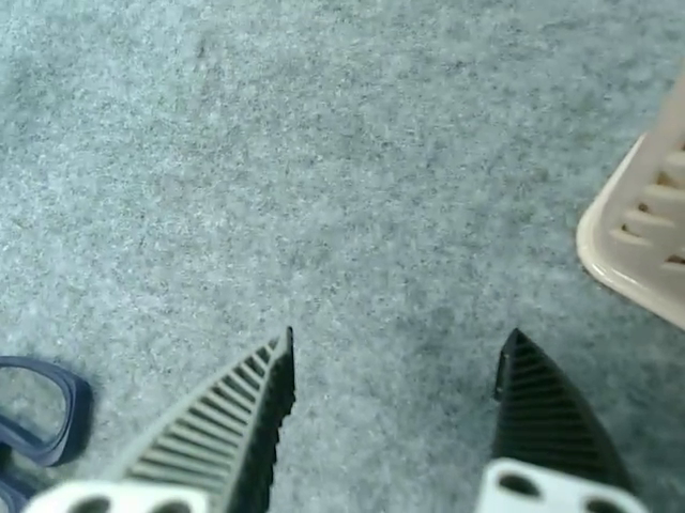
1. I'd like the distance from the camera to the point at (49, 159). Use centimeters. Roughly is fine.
21 cm
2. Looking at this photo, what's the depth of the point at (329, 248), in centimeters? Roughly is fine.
19 cm
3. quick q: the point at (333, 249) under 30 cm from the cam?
Yes
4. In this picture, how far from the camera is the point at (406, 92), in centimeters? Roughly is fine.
19 cm
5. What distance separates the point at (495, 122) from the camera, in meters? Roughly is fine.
0.19 m
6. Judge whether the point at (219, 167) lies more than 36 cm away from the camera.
No
